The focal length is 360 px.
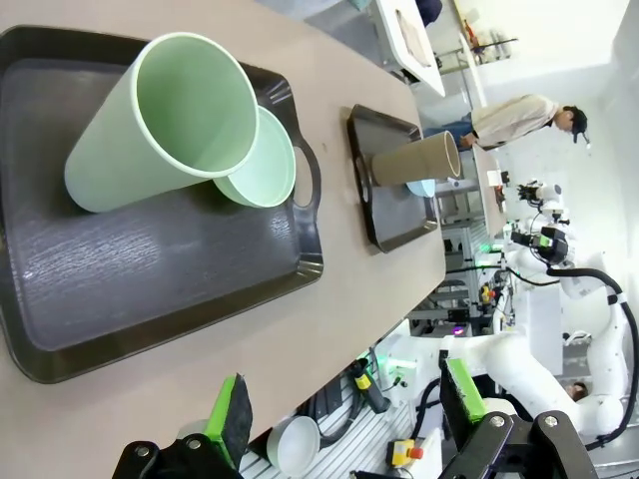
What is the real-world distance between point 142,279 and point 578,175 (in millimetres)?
4930

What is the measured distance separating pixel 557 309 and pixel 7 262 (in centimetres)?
275.1

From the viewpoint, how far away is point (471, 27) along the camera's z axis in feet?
13.12

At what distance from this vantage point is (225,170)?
0.19 m

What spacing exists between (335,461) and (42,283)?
2.467 ft

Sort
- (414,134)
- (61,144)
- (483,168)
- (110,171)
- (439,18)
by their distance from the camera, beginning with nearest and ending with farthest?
(110,171), (61,144), (414,134), (483,168), (439,18)

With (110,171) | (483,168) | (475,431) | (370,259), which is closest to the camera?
(475,431)

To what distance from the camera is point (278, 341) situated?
0.44 meters

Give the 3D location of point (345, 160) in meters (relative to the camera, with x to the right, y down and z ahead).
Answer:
(0.046, -0.152, 0.637)

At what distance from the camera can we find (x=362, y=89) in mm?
734

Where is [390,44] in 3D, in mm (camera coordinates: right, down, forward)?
(228, -646, 1033)

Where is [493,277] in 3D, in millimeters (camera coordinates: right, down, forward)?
(1246, 233, 2403)

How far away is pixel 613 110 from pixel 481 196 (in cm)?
323.3

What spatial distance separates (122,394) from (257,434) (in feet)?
0.60

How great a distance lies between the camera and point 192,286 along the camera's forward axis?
345mm

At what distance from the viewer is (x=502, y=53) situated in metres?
3.83

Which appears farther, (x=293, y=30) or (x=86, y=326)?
(x=293, y=30)

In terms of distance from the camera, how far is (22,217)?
0.696 ft

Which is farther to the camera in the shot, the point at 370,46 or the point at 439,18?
the point at 439,18

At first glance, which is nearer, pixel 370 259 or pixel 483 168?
pixel 370 259

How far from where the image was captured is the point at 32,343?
20.8cm

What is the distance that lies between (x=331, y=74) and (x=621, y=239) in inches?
183.34

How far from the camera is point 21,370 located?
7.13 inches
